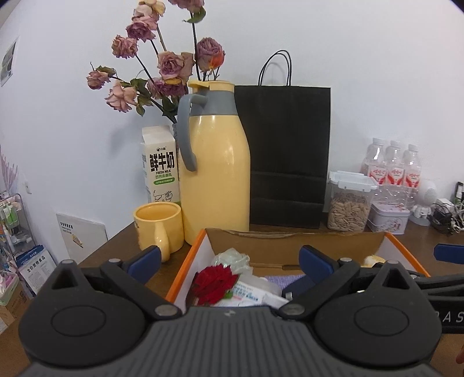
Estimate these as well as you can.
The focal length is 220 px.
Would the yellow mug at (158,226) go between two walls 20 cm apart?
yes
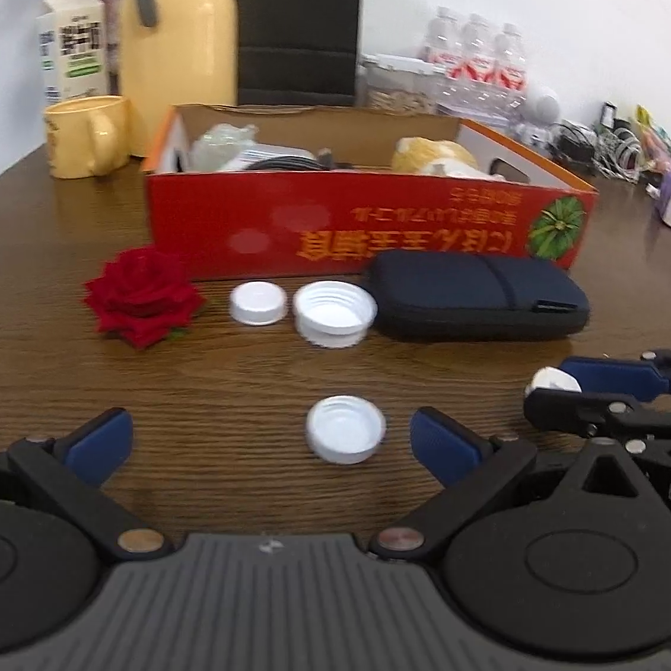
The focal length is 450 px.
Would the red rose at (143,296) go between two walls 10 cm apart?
yes
